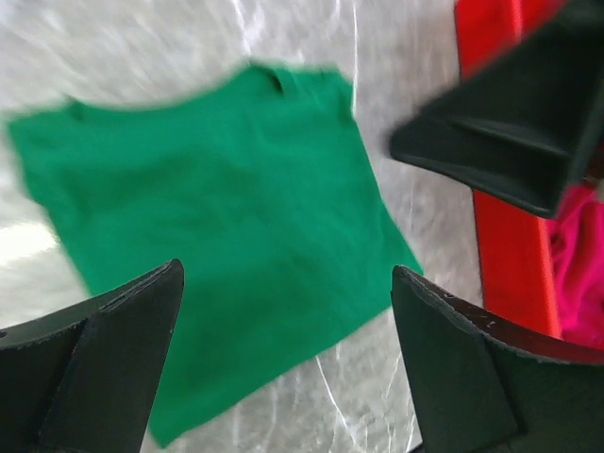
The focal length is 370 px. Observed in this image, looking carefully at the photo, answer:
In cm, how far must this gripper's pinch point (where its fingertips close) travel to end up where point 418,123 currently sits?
8.8

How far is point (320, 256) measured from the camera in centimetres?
29.4

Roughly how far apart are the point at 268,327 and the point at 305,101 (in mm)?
181

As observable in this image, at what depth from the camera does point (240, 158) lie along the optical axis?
273mm

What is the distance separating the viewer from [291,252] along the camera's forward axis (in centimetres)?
28.3

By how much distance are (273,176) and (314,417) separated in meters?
0.189

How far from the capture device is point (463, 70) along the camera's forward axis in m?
0.413

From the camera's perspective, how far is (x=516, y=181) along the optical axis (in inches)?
5.64

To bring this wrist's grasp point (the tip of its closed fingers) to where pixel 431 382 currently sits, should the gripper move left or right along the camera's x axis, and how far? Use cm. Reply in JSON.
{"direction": "right", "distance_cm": 4.3}

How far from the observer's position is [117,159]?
23.3cm

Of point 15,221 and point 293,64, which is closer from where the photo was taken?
point 15,221

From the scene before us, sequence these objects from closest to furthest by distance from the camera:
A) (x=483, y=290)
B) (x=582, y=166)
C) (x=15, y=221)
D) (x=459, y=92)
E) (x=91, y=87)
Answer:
(x=582, y=166) < (x=459, y=92) < (x=15, y=221) < (x=91, y=87) < (x=483, y=290)

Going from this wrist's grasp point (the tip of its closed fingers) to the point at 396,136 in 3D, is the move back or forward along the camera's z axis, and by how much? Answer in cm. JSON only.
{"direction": "forward", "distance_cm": 2.2}

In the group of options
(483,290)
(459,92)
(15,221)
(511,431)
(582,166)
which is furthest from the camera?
(483,290)

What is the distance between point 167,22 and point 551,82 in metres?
0.252

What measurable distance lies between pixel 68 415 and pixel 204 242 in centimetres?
17.8

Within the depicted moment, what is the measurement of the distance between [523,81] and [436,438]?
4.78 inches

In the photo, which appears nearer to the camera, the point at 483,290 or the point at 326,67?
the point at 326,67

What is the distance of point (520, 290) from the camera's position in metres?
0.342

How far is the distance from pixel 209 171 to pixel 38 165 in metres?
0.101

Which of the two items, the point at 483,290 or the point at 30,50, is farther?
the point at 483,290

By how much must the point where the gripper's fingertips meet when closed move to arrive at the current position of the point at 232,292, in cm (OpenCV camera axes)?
(-4.1, 2.6, 10.7)

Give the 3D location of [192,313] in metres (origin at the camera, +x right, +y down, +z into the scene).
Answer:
(-0.070, 0.055, 0.239)

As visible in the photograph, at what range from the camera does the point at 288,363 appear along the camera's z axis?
267mm

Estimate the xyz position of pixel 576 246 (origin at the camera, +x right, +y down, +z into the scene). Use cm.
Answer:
(27.5, 1.8, 36.4)

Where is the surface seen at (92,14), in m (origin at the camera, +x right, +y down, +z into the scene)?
(-0.138, -0.143, 0.243)

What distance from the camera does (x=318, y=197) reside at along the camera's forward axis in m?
0.299
